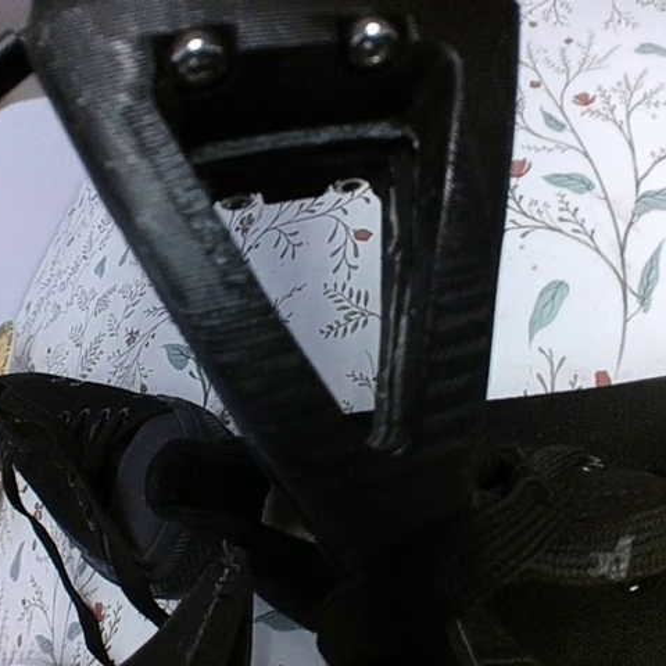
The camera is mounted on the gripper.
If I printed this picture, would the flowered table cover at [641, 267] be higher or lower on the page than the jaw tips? higher
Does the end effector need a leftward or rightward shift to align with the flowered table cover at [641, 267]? right
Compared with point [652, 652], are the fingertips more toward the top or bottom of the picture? top
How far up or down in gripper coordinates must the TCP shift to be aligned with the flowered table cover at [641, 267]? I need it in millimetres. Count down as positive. -45
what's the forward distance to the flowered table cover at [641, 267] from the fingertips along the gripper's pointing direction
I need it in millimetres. 74
